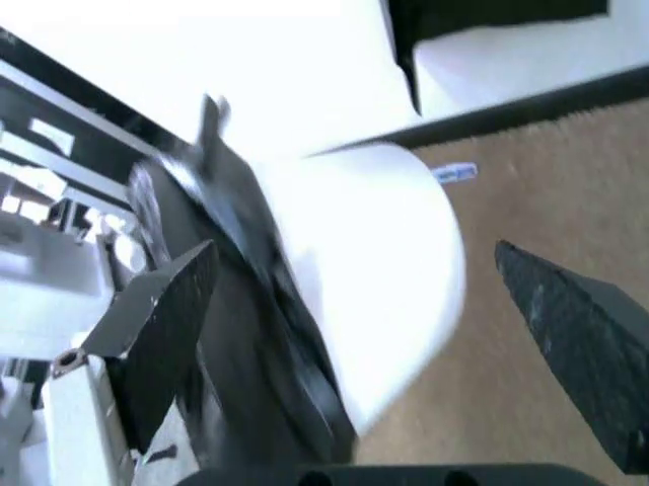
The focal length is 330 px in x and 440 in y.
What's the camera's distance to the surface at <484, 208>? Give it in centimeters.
about 57.2 cm
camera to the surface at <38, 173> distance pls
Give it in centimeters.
about 102.8 cm
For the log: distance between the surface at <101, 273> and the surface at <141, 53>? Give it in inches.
about 56.6 in
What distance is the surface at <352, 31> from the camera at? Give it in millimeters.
about 468 mm
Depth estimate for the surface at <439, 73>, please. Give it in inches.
about 20.1 in
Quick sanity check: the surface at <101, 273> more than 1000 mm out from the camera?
yes
